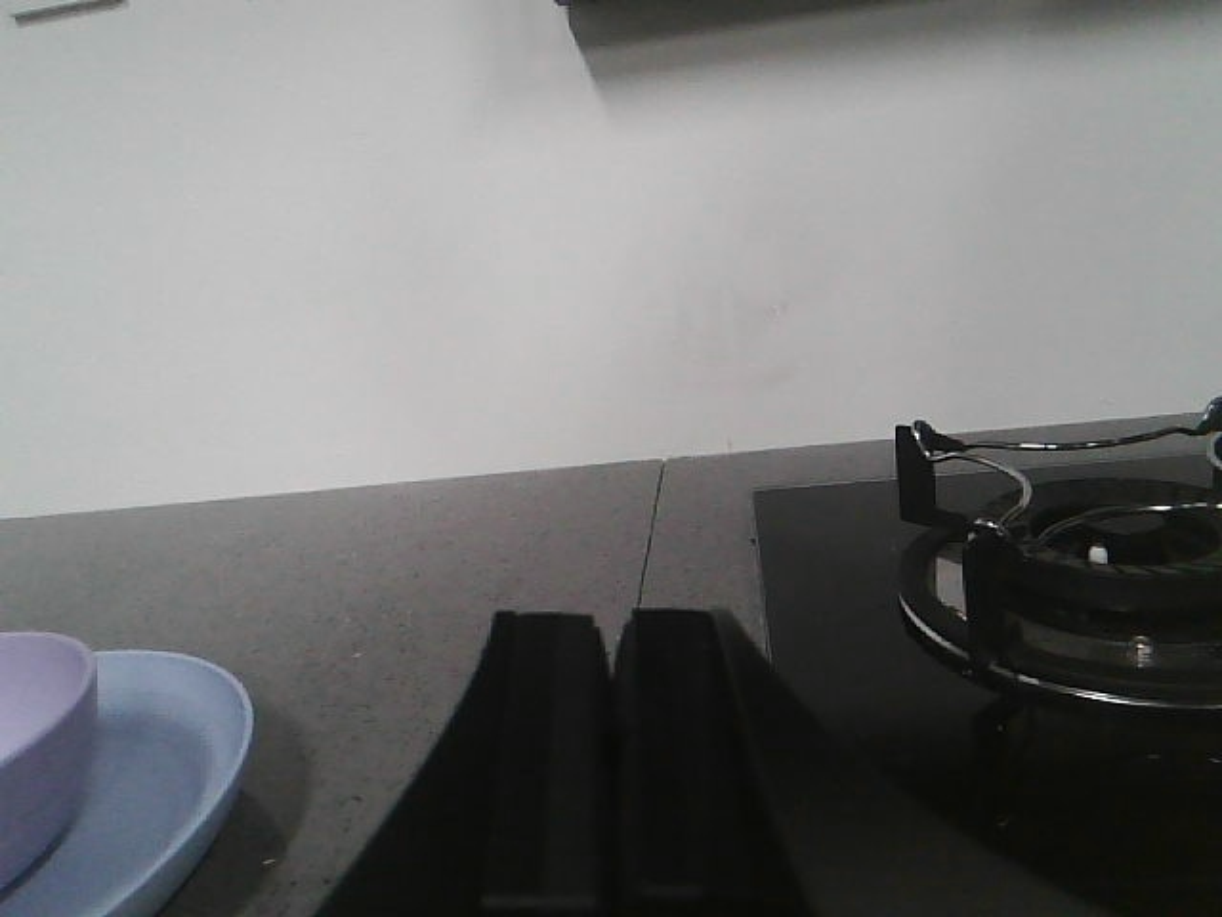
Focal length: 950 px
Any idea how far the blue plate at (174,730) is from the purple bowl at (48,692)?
1.9 inches
